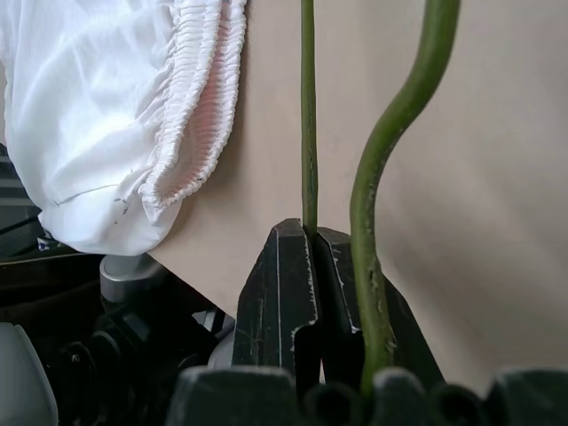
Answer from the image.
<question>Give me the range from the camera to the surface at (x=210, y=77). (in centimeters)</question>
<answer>around 18 centimeters</answer>
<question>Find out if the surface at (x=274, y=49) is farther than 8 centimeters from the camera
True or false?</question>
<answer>true</answer>
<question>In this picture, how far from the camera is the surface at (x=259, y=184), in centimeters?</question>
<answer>around 18 centimeters</answer>
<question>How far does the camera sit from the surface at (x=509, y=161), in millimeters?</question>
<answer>around 119 millimeters</answer>
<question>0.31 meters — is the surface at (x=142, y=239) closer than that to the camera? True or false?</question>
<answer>true</answer>
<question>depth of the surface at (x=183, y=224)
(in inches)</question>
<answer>around 9 inches</answer>
